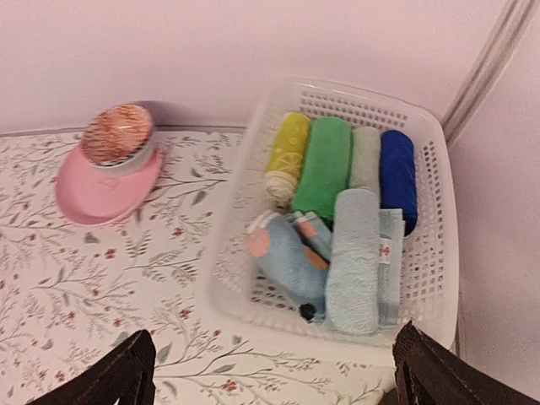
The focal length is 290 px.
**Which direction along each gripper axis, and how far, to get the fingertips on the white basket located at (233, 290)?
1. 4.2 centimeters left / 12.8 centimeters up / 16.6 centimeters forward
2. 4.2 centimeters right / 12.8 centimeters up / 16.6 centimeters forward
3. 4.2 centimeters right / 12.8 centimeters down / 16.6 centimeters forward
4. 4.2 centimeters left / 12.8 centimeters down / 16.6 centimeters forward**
4

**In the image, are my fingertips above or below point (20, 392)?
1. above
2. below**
1

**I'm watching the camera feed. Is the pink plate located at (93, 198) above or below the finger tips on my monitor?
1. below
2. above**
2

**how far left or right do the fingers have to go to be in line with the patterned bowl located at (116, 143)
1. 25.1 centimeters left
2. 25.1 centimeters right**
1

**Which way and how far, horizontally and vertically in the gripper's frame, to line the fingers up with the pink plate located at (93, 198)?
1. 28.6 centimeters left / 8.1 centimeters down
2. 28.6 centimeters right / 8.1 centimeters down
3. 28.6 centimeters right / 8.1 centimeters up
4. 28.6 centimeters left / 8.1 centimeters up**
1

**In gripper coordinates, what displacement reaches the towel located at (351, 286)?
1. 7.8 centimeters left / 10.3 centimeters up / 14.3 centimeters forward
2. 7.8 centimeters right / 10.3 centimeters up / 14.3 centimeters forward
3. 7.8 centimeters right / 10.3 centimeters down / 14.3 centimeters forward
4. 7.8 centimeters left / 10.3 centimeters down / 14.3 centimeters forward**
3

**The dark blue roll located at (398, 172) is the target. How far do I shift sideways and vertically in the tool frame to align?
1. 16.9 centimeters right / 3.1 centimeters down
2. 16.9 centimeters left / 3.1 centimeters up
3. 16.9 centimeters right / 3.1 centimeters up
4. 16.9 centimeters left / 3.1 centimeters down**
1

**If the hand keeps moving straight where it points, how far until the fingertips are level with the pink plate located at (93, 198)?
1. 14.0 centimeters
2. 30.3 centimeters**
2

